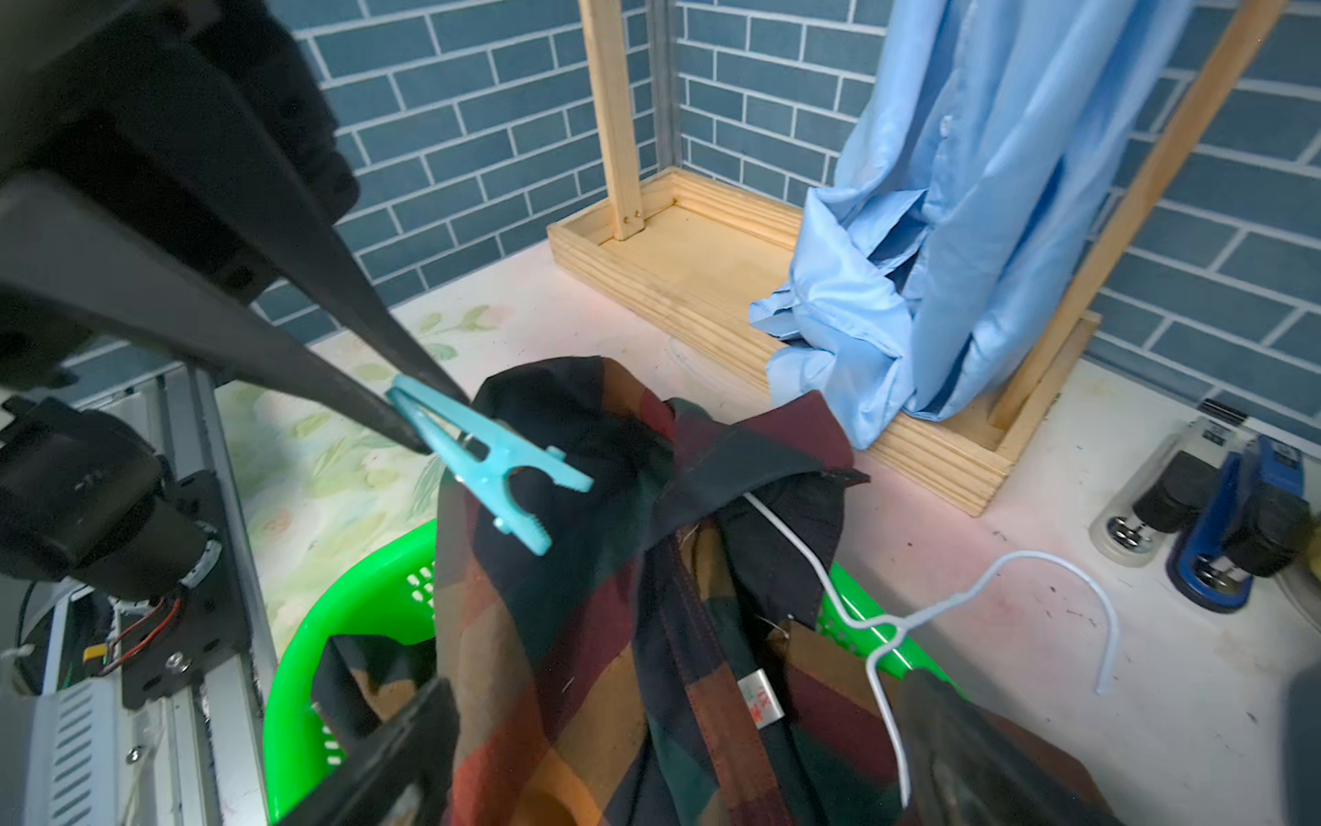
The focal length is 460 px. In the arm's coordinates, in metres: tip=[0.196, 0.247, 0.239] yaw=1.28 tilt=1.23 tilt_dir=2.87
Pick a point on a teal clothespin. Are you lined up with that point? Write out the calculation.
Teal clothespin: pixel (511, 451)
Going straight down, the gripper lands at: (685, 800)
Offset right in the image ≈ -0.038 m
Offset up in the image ≈ 0.046 m
Image right, in the arm's axes = (cos(yaw), sin(yaw)) = (cos(1.28), sin(1.28)) = (0.287, 0.958)
Image up, in the arm's axes = (-sin(yaw), cos(yaw)) = (-0.958, 0.287)
Move = offset right × image right + offset up × image up = -0.038 × (0.287, 0.958) + 0.046 × (-0.958, 0.287) = (-0.055, -0.023) m
Goal = tip + move = (0.196, 0.247) + (-0.055, -0.023) = (0.141, 0.224) m
Distance to move = √((-0.055)² + (-0.023)²) = 0.060 m
Lined up (within 0.02 m)? 0.060 ≥ 0.02, so no
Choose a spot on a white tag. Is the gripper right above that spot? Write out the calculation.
White tag: pixel (759, 695)
Going straight down, the gripper lands at: (685, 800)
Offset right in the image ≈ 0.034 m
Offset up in the image ≈ 0.036 m
Image right, in the arm's axes = (cos(yaw), sin(yaw)) = (cos(1.28), sin(1.28)) = (0.287, 0.958)
Image up, in the arm's axes = (-sin(yaw), cos(yaw)) = (-0.958, 0.287)
Move = offset right × image right + offset up × image up = 0.034 × (0.287, 0.958) + 0.036 × (-0.958, 0.287) = (-0.025, 0.043) m
Goal = tip + move = (0.196, 0.247) + (-0.025, 0.043) = (0.171, 0.290) m
Distance to move = √((-0.025)² + 0.043²) = 0.050 m
Lined up (within 0.02 m)? 0.050 ≥ 0.02, so no
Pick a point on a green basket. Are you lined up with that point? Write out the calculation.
Green basket: pixel (378, 600)
Going straight down, the gripper lands at: (685, 800)
Offset right in the image ≈ -0.171 m
Offset up in the image ≈ 0.086 m
Image right, in the arm's axes = (cos(yaw), sin(yaw)) = (cos(1.28), sin(1.28)) = (0.287, 0.958)
Image up, in the arm's axes = (-sin(yaw), cos(yaw)) = (-0.958, 0.287)
Move = offset right × image right + offset up × image up = -0.171 × (0.287, 0.958) + 0.086 × (-0.958, 0.287) = (-0.131, -0.139) m
Goal = tip + move = (0.196, 0.247) + (-0.131, -0.139) = (0.065, 0.108) m
Distance to move = √((-0.131)² + (-0.139)²) = 0.191 m
Lined up (within 0.02 m)? 0.191 ≥ 0.02, so no
